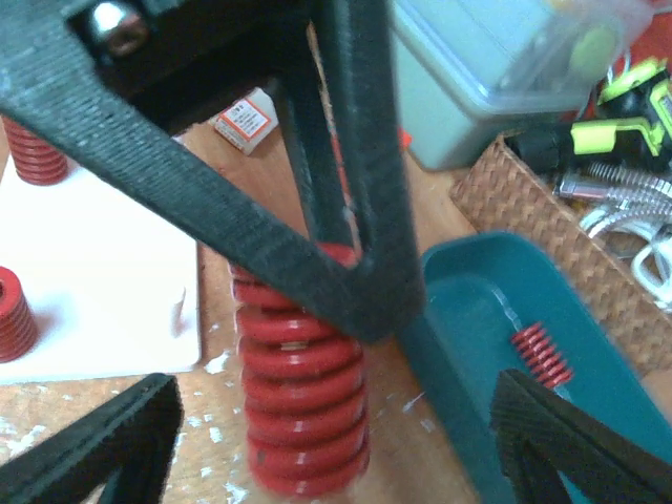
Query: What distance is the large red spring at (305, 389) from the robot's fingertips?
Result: ~0.017 meters
